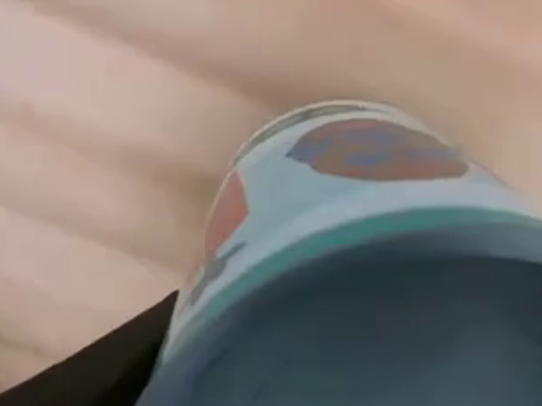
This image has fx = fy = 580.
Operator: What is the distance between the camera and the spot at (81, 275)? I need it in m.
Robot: 0.154 metres
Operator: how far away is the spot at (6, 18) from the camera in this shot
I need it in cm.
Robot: 14.1 centimetres
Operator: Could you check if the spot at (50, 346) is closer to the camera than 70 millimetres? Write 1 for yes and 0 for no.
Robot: 0
